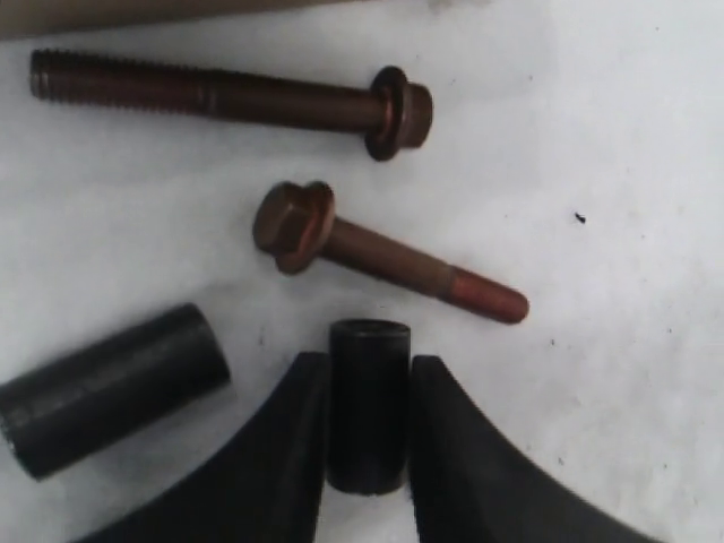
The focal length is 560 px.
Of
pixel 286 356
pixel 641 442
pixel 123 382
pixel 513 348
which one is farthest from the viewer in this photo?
pixel 641 442

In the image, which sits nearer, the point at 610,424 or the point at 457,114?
the point at 457,114

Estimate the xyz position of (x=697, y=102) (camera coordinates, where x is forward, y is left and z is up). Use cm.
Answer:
(16.9, -10.0, 4.4)

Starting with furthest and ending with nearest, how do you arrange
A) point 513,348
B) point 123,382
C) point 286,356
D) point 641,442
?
point 641,442, point 513,348, point 286,356, point 123,382

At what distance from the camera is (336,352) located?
11.3 cm

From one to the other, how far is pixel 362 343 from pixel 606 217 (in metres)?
0.09

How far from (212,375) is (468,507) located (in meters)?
0.05

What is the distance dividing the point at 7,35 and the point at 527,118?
0.11 meters

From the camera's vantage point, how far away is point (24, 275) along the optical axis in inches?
3.75

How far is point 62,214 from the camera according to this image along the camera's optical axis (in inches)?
3.83

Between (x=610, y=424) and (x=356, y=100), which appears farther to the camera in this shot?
(x=610, y=424)

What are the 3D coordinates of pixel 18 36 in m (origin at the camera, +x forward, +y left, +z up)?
(0.092, 0.056, 0.035)

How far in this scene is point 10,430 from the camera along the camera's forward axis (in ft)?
0.28

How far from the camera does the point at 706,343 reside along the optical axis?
0.18m

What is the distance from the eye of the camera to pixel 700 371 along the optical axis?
6.99 inches

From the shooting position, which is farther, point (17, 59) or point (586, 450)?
point (586, 450)

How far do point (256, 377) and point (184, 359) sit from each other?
0.02 meters

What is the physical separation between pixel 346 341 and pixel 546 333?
0.06 meters

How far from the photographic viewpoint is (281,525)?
0.200 feet

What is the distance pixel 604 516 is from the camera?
65 millimetres

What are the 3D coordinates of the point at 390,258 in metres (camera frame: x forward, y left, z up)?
(0.116, -0.006, -0.002)

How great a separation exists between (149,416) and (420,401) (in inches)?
1.83

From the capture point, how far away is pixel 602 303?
0.16m
